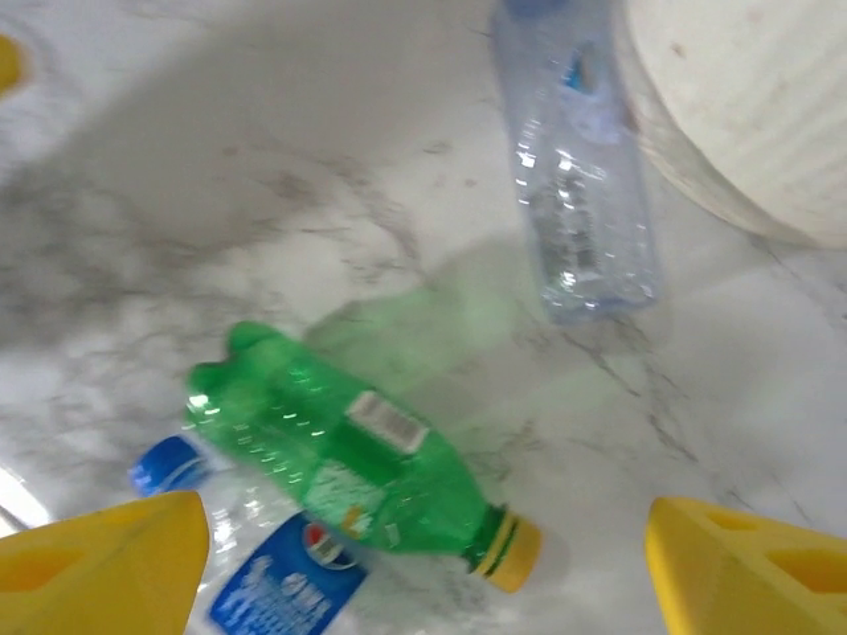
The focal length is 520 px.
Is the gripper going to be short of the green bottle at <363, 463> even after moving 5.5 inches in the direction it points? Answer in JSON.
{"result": false}

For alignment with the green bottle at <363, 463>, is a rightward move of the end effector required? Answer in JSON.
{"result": false}

